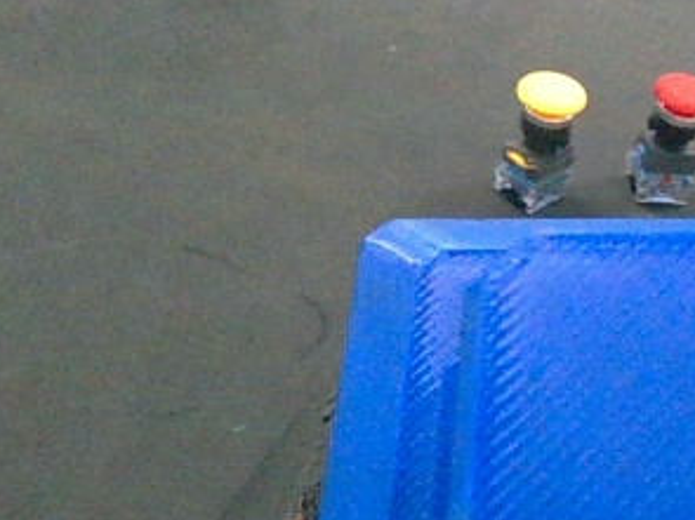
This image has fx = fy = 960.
> Which has the larger depth value, the yellow button at [543, 137] or the spot at [528, 443]?
(a) the spot at [528, 443]
(b) the yellow button at [543, 137]
b
> What's the depth to the spot at [281, 196]?
(a) 0.554 m
(b) 1.123 m
a
> What's the distance to the red button at [679, 132] from the camera position?
(a) 0.523 m
(b) 0.258 m
a
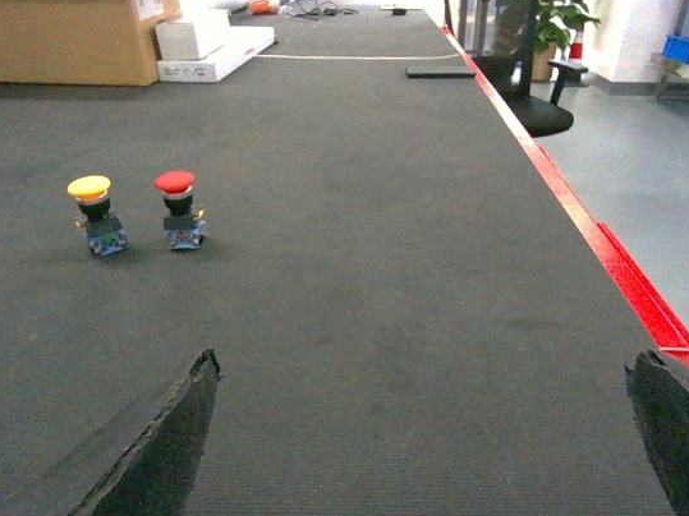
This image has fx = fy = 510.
> Which has the larger depth value, the spot at [132, 233] or the spot at [550, 276]?
(a) the spot at [550, 276]
(b) the spot at [132, 233]
b
> What's the depth to the spot at [30, 410]?
(a) 0.786 m
(b) 0.377 m
b
> What's the distance to the spot at [192, 1] from the camera position?
(a) 1.388 m
(b) 0.730 m
(c) 0.384 m
(d) 2.638 m
a
